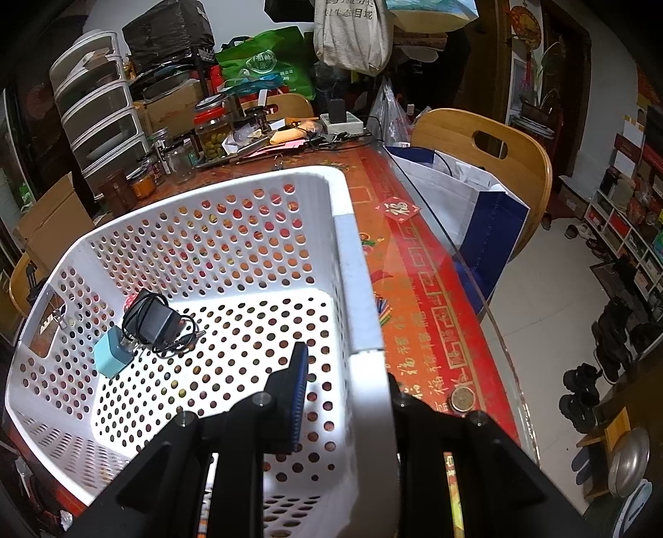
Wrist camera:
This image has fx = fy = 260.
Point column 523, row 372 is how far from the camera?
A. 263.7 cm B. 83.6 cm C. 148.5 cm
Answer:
B
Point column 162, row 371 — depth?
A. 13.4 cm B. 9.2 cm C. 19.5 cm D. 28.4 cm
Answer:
C
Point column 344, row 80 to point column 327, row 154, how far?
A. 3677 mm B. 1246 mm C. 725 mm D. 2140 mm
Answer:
C
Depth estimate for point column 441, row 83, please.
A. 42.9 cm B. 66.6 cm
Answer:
B
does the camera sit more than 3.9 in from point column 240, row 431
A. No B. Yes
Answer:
A
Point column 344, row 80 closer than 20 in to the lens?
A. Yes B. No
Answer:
B
